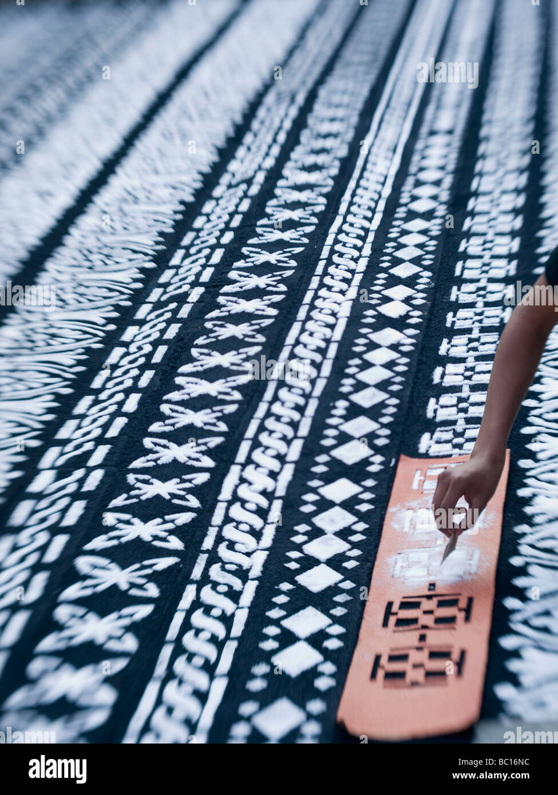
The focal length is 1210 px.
Query: Determine the physical width of the stencil cutout. In m, please. Just the number.
Result: 0.18
Query: Camera distance of the stencil cutout (m)? Just the number.
Result: 1.80
